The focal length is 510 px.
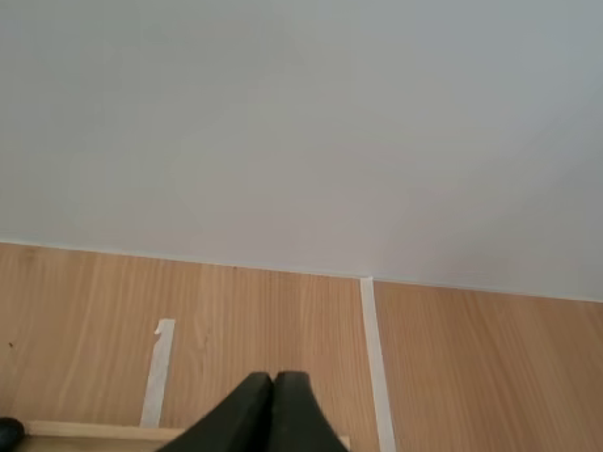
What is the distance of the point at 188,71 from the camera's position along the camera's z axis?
1.009 feet

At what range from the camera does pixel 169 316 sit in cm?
39.4

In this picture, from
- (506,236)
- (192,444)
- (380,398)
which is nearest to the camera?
(192,444)

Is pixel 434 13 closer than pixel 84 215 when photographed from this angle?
Yes

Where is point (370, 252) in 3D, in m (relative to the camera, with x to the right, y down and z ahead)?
(0.059, 0.023, 0.429)

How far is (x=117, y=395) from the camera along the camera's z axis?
13.60 inches

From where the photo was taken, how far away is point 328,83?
0.31 metres

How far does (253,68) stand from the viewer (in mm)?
306

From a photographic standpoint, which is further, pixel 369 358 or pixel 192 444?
pixel 369 358

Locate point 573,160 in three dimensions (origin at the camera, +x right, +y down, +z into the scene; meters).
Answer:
(0.199, -0.048, 0.361)

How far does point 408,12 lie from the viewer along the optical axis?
0.924 feet

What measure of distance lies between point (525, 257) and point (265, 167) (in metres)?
0.25

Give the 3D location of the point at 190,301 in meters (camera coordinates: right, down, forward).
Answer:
(-0.087, 0.061, 0.407)

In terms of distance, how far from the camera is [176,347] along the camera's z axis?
37.7cm

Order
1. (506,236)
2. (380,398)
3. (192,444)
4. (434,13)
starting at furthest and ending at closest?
(506,236)
(380,398)
(434,13)
(192,444)

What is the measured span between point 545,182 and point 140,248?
1.064 feet

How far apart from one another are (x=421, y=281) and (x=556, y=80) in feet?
0.69

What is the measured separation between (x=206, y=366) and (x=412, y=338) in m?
0.17

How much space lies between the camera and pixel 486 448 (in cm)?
36.4

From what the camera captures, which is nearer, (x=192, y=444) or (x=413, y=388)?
(x=192, y=444)

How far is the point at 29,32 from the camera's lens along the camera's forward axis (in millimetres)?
290

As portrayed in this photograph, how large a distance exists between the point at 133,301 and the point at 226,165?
0.13 metres

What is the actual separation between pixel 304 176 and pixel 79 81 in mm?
153
